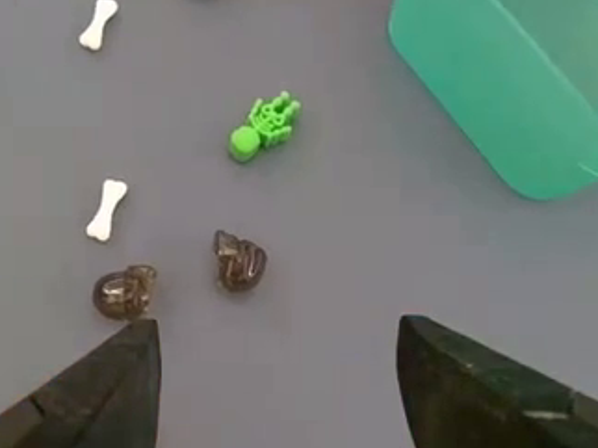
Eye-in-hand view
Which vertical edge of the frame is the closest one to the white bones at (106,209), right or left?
left
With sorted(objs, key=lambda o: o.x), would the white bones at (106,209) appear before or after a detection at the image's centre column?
before
